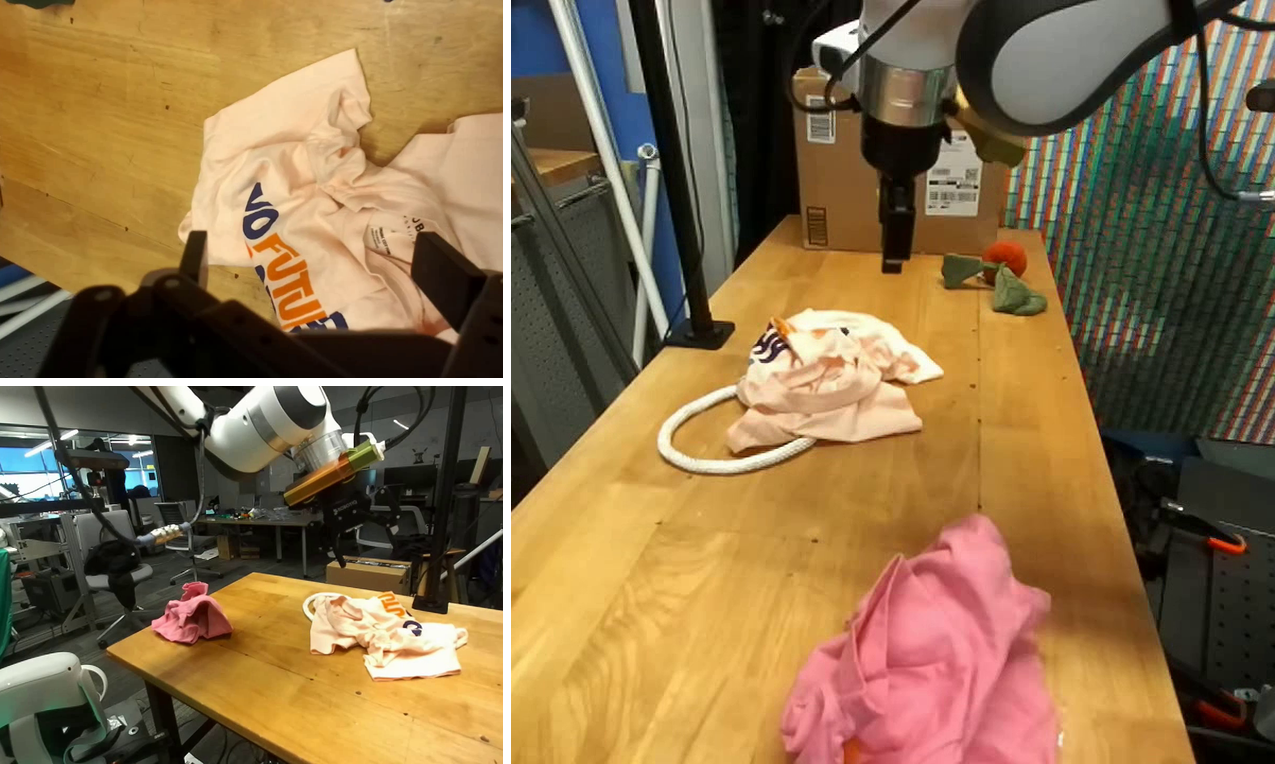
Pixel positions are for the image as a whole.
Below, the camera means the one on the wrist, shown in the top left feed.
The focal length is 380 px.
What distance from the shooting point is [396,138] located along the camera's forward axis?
0.322 metres

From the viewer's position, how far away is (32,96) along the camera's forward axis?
46.9cm

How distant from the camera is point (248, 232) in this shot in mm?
363

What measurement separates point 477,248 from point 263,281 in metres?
0.178

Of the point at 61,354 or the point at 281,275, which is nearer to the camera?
the point at 61,354

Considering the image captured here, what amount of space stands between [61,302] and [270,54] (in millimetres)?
1082

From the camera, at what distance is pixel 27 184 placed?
525 millimetres

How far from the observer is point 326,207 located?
32.1 cm

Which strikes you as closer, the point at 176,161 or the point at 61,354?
the point at 61,354

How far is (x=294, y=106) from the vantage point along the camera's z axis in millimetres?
339

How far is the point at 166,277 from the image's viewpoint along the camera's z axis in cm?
11.5

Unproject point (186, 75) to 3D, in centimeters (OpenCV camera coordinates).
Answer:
(-6.5, -11.2, 37.9)

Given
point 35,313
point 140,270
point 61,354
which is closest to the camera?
point 61,354

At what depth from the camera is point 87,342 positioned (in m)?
0.088

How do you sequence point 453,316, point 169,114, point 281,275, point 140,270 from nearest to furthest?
1. point 453,316
2. point 281,275
3. point 169,114
4. point 140,270

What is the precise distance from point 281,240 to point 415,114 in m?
0.150

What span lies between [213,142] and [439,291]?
259 millimetres

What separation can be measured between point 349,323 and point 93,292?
0.844 ft

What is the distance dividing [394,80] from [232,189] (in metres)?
0.164

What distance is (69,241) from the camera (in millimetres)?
526

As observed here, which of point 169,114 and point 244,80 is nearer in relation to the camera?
point 244,80

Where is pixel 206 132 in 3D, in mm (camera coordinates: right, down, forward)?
(-43, -54, 370)

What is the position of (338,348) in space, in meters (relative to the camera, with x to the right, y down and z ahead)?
(0.020, 0.037, 0.091)
